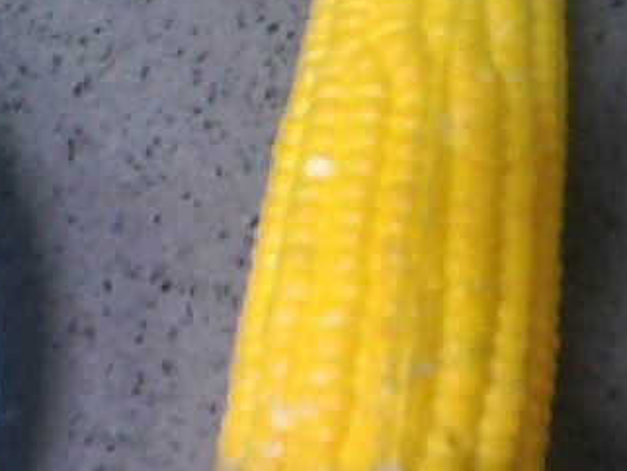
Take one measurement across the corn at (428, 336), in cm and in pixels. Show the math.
True size: about 4.7 cm
Opposite edges: (241, 322), (554, 347)
Apparent size = sqrt((554 - 241)^2 + (347 - 322)^2) = 314 px
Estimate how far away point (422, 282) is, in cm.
13.2
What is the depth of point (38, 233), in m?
0.20
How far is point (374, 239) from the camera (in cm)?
13.4
